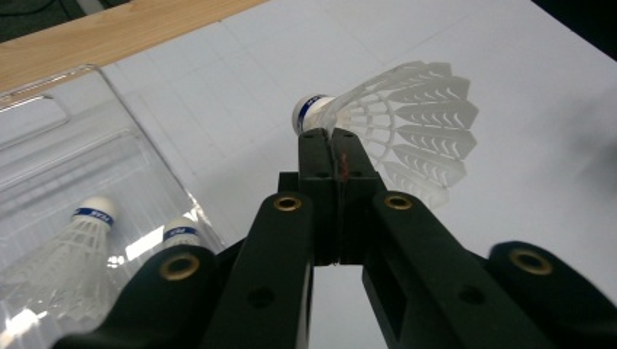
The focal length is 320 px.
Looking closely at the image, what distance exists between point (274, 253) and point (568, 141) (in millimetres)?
417

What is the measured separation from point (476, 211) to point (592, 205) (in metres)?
0.131

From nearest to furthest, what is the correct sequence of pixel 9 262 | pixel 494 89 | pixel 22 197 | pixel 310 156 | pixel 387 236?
pixel 387 236 → pixel 310 156 → pixel 9 262 → pixel 22 197 → pixel 494 89

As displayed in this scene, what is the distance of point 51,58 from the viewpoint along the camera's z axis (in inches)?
12.81

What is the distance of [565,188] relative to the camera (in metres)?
0.323

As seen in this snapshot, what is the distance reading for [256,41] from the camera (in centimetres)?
34.9

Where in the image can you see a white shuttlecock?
[396,119]

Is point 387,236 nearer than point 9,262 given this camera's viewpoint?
Yes

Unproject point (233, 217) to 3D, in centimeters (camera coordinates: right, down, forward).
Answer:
(-6.3, 3.5, 26.3)

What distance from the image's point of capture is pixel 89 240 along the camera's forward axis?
207 mm

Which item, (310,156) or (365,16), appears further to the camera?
(365,16)

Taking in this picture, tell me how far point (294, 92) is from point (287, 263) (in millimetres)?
286

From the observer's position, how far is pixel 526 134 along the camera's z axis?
347mm

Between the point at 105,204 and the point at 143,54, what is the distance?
17.2cm

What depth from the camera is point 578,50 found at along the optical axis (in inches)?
16.50

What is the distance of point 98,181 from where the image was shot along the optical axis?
26.0 centimetres

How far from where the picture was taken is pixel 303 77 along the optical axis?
1.105 ft

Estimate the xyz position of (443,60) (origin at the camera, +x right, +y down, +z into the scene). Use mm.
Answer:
(161, -138, 378)
